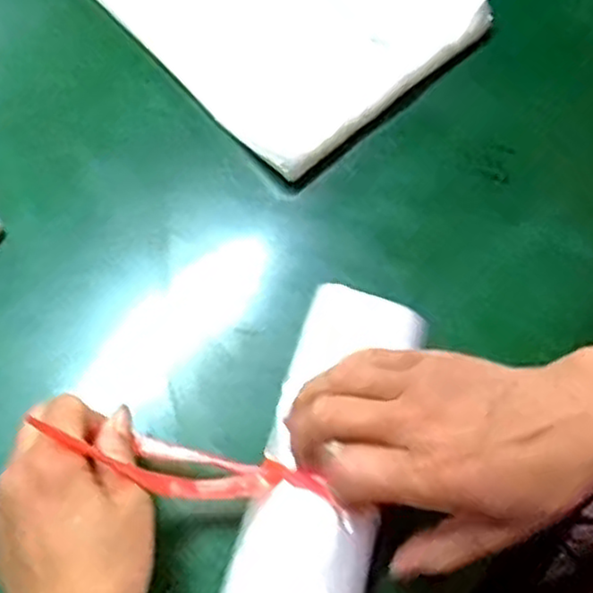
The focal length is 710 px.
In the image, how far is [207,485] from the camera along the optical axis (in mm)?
355

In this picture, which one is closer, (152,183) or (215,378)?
(215,378)

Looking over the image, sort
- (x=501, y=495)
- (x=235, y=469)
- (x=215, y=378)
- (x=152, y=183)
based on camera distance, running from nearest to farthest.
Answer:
(x=501, y=495) < (x=235, y=469) < (x=215, y=378) < (x=152, y=183)

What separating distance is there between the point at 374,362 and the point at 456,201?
15.5cm

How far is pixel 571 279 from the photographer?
1.412 ft

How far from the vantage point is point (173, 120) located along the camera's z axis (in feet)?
1.524

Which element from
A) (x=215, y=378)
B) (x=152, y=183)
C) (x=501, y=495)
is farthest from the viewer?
(x=152, y=183)

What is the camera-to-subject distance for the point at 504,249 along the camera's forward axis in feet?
1.433

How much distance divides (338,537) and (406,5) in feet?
1.170

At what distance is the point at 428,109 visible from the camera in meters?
0.470

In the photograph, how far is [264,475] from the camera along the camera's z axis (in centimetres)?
36.0

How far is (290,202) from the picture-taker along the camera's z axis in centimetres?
44.1

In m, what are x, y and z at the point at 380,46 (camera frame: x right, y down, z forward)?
(0.058, -0.173, 0.482)

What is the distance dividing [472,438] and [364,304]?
0.339 feet

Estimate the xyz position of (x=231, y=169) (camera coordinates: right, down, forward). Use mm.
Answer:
(-42, -82, 450)

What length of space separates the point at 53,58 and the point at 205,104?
120mm

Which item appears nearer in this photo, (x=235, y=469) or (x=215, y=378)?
(x=235, y=469)

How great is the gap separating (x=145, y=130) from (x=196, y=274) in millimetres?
111

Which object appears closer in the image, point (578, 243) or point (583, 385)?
point (583, 385)

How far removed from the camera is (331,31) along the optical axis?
49.3 cm

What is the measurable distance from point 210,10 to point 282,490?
34.2cm

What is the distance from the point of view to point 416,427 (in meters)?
0.312

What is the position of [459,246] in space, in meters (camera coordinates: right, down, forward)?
(0.098, -0.031, 0.438)
